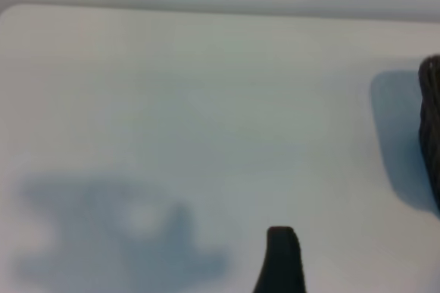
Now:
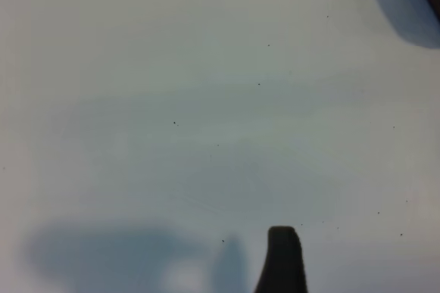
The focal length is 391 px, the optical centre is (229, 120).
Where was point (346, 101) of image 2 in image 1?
[335, 252]
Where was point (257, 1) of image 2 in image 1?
[278, 132]
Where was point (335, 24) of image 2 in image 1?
[340, 169]
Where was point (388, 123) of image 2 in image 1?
[366, 282]
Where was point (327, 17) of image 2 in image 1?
[335, 160]
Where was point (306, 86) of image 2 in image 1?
[304, 229]
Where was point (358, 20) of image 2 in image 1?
[361, 169]
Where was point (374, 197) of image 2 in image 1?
out of view
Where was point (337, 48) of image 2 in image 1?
[337, 195]
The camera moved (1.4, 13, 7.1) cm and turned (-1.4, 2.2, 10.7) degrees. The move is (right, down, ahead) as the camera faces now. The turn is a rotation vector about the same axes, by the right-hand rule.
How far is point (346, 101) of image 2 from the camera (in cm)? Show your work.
In image 1: (335, 252)
Lens distortion: small
With the camera's turn undone = (335, 252) rotated by (1.4, -2.2, -10.7) degrees = (340, 220)
Shift in y = 220 − 101 = 119 px
Pixels from centre = 220 − 120 = 100 px
Depth = (focal length × move down − pixels from centre × move ahead) / shift = (391 × 13 − 100 × 7.1) / 119 = (5083 − 710) / 119 = 4373 / 119 = 36.7 cm
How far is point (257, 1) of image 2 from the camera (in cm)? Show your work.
In image 1: (278, 132)
Lens distortion: small
With the camera's turn undone = (278, 132) rotated by (1.4, -2.2, -10.7) degrees = (263, 115)
Shift in y = 115 − 1 = 114 px
Pixels from centre = 115 − 120 = -5 px
Depth = (focal length × move down − pixels from centre × move ahead) / shift = (391 × 13 − (-5) × 7.1) / 114 = (5083 − (-35.5)) / 114 = 5118.5 / 114 = 44.9 cm
